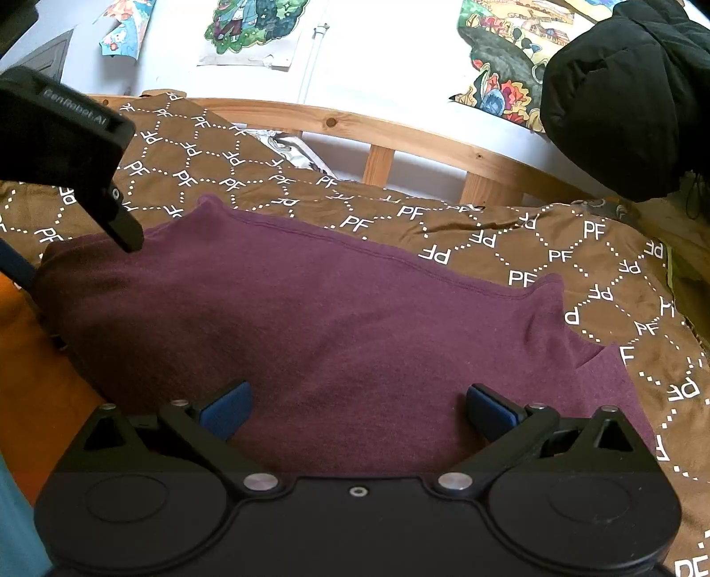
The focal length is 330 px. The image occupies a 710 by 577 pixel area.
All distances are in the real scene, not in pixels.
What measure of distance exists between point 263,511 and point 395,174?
63.4 cm

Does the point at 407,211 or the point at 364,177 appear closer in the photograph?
the point at 407,211

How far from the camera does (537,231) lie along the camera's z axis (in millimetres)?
382

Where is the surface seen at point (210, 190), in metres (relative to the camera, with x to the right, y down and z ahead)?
(-0.201, -0.155, 0.401)

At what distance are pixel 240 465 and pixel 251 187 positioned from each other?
44.1 centimetres

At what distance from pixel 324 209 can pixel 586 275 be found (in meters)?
0.330

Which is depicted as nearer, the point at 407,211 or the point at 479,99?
the point at 407,211

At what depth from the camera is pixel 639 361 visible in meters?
0.210

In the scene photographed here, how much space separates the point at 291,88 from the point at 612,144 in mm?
619

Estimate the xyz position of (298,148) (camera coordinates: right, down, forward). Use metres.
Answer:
(-0.115, -0.301, 0.581)

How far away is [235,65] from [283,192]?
461 mm

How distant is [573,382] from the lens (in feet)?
0.630

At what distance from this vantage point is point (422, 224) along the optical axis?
14.99 inches

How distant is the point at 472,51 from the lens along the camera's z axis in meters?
0.511

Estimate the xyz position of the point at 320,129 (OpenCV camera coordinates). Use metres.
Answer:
(-0.073, -0.336, 0.571)

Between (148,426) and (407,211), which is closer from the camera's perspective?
(148,426)

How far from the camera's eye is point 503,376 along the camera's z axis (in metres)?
0.199

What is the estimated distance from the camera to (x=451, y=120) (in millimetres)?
582

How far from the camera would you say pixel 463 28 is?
488 millimetres

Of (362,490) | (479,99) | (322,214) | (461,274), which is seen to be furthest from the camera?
(479,99)

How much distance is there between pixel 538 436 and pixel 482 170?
0.594 metres

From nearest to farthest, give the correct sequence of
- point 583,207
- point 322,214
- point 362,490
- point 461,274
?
point 362,490
point 461,274
point 322,214
point 583,207

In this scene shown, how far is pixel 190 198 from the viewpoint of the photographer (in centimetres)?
37.9
